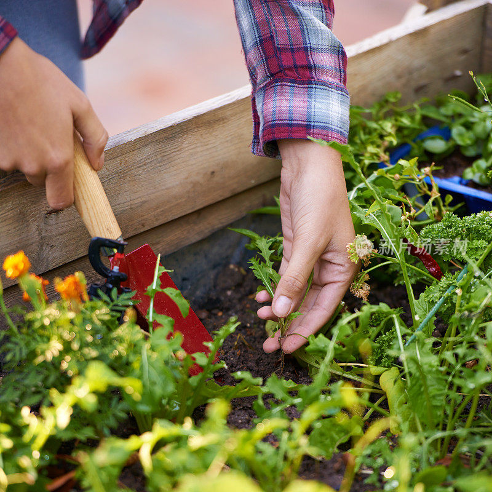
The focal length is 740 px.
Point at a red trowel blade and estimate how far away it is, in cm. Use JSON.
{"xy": [162, 302], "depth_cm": 60.0}
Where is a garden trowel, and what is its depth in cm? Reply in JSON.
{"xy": [127, 262], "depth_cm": 59.0}
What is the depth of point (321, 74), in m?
0.63
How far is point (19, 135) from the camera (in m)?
0.51
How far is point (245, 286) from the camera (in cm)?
73.0
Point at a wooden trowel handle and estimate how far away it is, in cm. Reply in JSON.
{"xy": [91, 197], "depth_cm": 56.0}
